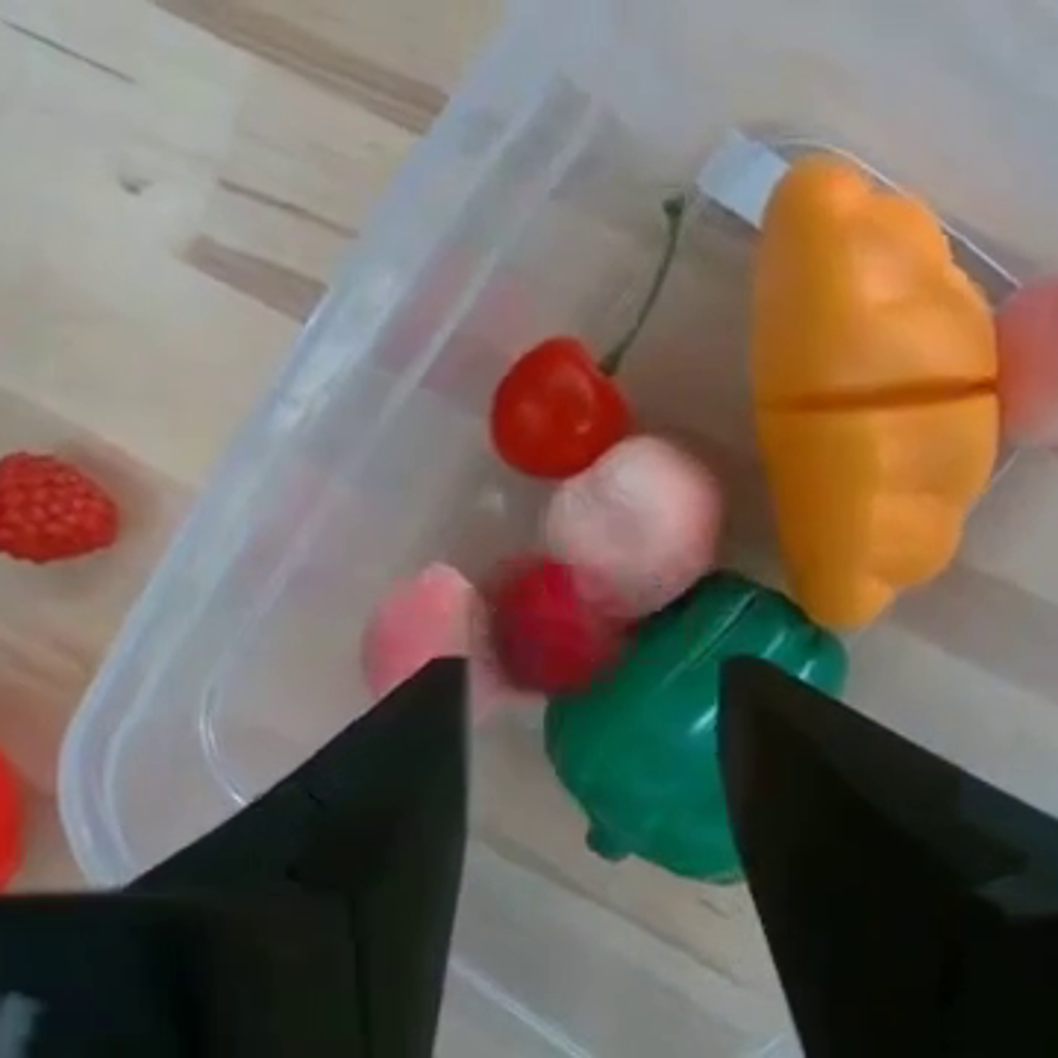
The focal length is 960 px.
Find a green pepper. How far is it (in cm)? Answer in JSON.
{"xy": [689, 721], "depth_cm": 16.0}
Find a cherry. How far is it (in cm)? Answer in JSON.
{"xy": [556, 409], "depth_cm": 16.5}
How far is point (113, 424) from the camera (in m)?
0.210
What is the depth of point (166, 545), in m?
0.215
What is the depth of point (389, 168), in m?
0.187
